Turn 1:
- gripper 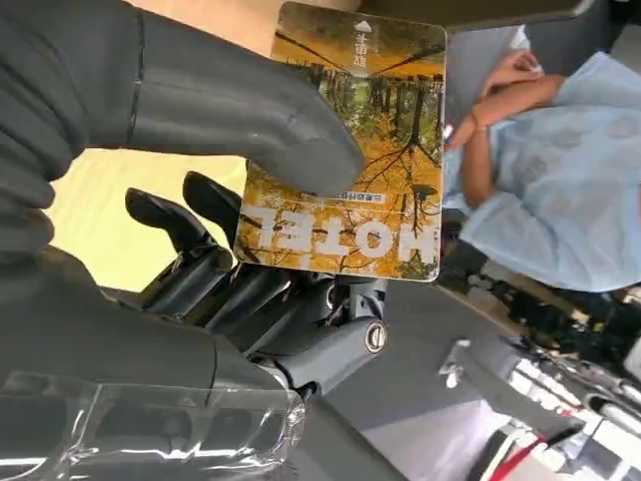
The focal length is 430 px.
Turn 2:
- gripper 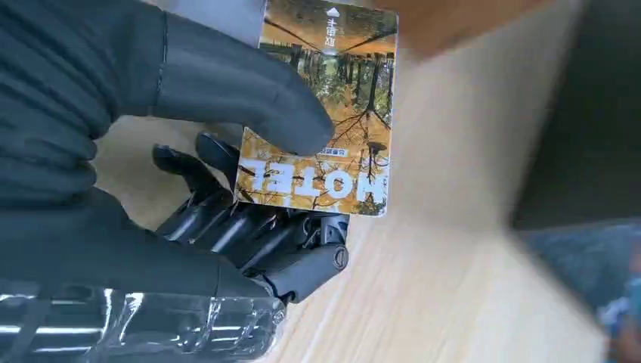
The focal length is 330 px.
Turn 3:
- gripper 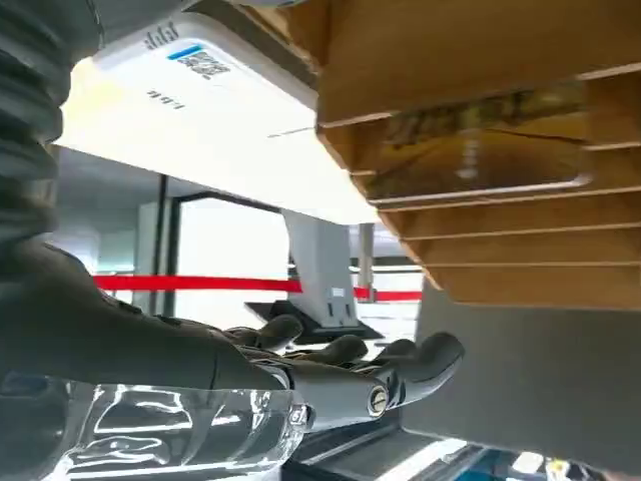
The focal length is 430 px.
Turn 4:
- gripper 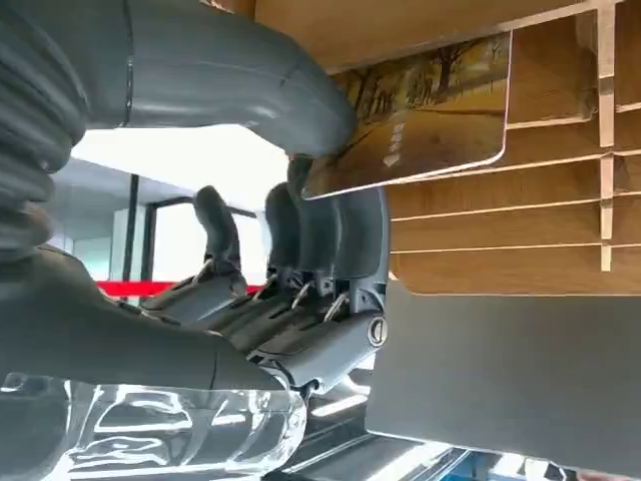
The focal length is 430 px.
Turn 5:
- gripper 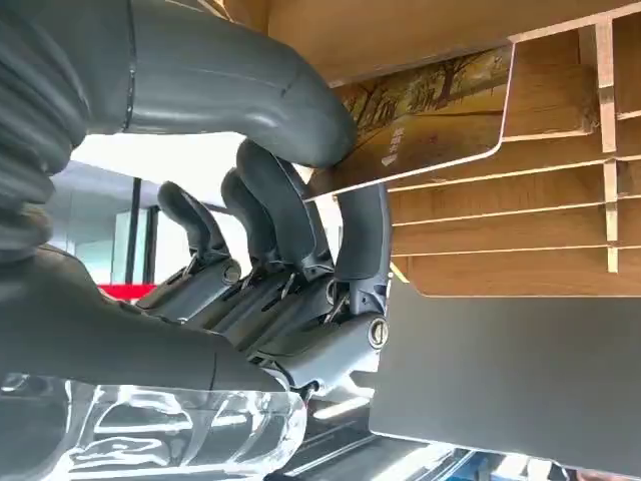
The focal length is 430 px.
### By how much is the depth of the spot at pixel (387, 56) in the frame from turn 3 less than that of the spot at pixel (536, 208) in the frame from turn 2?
15.0 cm

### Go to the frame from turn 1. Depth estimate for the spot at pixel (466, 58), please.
54.3 cm

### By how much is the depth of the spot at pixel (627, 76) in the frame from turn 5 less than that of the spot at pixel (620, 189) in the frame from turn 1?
60.3 cm

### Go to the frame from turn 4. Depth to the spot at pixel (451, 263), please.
21.9 cm

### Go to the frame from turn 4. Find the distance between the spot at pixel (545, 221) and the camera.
17.6 cm

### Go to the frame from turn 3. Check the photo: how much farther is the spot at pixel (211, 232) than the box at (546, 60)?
355.2 cm

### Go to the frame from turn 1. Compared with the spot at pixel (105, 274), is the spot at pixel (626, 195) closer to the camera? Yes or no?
no

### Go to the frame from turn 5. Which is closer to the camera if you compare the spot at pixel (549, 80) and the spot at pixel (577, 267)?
the spot at pixel (549, 80)

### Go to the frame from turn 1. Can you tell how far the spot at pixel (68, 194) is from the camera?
30.4 cm

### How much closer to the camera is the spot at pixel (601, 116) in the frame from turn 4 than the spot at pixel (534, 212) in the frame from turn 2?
17.1 cm

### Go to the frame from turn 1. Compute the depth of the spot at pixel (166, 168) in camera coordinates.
34.5 cm

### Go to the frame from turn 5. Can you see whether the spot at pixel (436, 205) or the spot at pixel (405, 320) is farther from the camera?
the spot at pixel (405, 320)

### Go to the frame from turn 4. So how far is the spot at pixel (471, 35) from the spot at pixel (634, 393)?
22.0 cm

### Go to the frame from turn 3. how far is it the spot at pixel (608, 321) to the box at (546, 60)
20.5 cm

